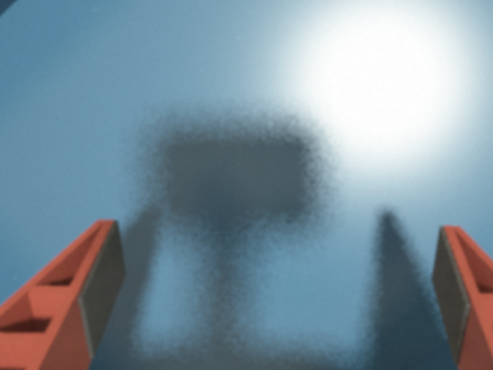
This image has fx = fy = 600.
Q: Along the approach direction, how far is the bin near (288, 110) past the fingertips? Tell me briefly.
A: The gripper's remaining advance to be level with the bin near (288, 110) is 0.067 m.
